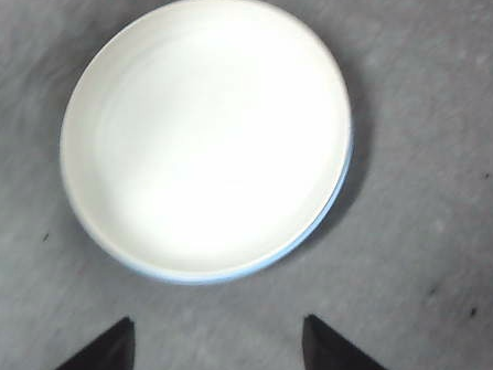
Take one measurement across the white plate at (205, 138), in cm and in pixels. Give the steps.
Physical size: about 21.1 cm
Edge pixels: (61, 139), (351, 139)
Apparent size = 351 - 61 = 290 px
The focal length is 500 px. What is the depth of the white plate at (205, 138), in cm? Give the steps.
Depth = focal length * physical size / apparent size = 500 * 21.1 / 290 = 36.4 cm
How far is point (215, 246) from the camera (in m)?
0.338
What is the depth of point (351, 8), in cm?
37.3
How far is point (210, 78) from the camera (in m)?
0.377
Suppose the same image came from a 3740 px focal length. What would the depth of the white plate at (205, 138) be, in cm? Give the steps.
Depth = focal length * physical size / apparent size = 3740 * 21.1 / 290 = 272.1 cm
